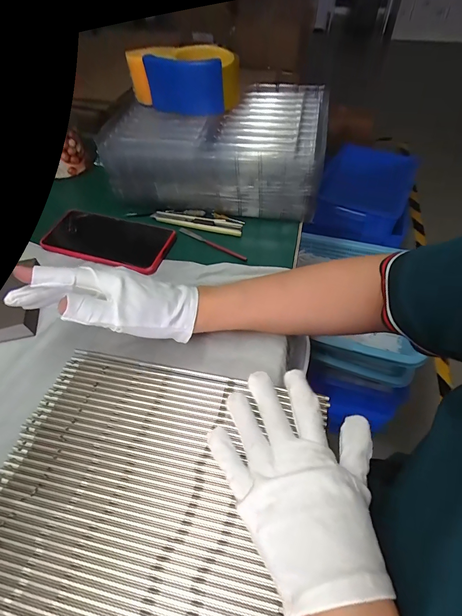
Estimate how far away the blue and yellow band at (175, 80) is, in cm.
44.9
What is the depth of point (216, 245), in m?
0.44
